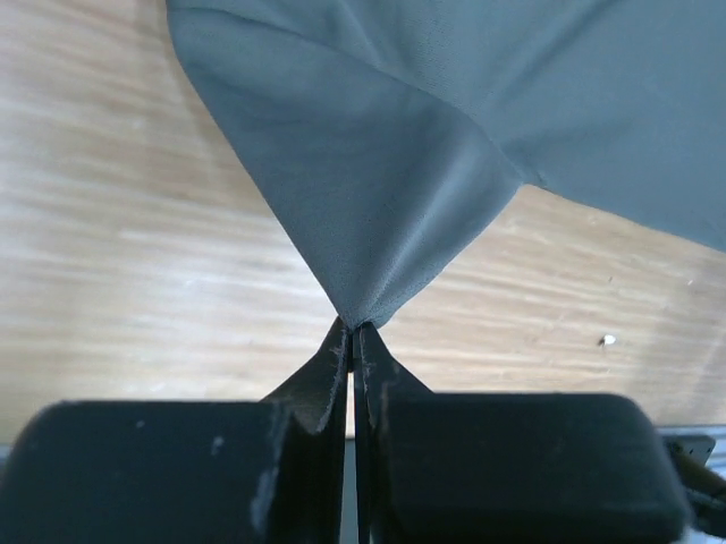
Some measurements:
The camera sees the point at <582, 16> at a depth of 10.6 in.
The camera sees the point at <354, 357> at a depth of 4.2 in.
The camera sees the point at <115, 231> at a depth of 8.2 in.
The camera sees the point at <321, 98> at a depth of 9.3 in.
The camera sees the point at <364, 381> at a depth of 3.5 in.
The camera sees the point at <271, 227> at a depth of 9.4 in.
